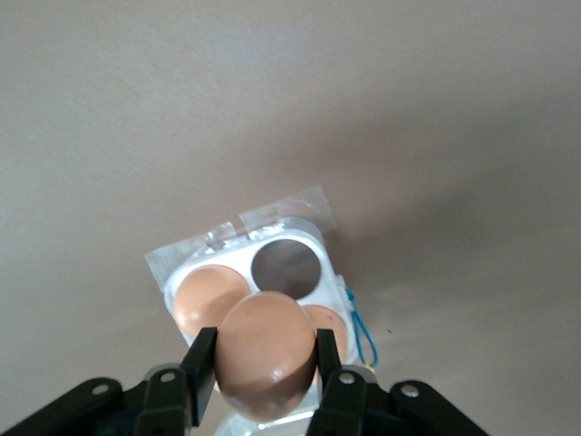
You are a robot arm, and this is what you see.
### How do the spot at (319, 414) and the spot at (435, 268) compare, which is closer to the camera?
the spot at (319, 414)

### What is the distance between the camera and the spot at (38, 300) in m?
0.264 m

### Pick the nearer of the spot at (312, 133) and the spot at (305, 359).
the spot at (305, 359)

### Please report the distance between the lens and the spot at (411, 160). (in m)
0.218 m

